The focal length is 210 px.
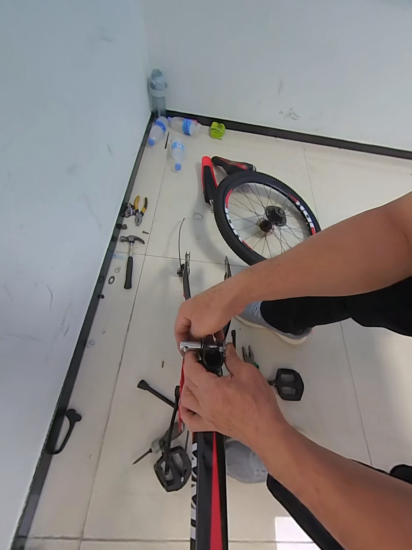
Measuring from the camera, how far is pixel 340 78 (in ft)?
3.504

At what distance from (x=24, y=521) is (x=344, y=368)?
1.066 metres

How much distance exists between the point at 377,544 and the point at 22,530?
0.755 metres

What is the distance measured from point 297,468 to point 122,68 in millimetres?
1566

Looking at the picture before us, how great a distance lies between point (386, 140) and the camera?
1228 millimetres

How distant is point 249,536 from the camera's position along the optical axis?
545 millimetres

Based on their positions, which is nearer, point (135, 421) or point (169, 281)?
point (135, 421)

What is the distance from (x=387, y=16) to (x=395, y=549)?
1.468 meters

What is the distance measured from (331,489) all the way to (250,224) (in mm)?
809

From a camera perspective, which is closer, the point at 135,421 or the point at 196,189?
the point at 135,421

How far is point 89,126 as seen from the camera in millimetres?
1147

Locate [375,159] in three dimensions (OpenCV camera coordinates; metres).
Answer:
(1.018, -0.697, 1.249)

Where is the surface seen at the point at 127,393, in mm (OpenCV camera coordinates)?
(-242, 365, 639)

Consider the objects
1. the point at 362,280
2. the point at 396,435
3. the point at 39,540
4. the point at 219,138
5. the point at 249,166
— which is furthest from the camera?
the point at 219,138

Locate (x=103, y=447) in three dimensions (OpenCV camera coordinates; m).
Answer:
(-0.283, 0.476, 0.572)

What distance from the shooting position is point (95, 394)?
0.623 m

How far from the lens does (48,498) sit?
0.520 meters

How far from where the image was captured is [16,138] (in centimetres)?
110.5

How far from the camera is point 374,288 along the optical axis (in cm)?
27.2

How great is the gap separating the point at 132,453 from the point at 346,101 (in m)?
1.803

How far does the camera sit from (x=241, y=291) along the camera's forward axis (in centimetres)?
29.1

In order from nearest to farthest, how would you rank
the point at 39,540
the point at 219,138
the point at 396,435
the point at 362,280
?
the point at 362,280 < the point at 39,540 < the point at 396,435 < the point at 219,138

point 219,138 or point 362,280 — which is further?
point 219,138
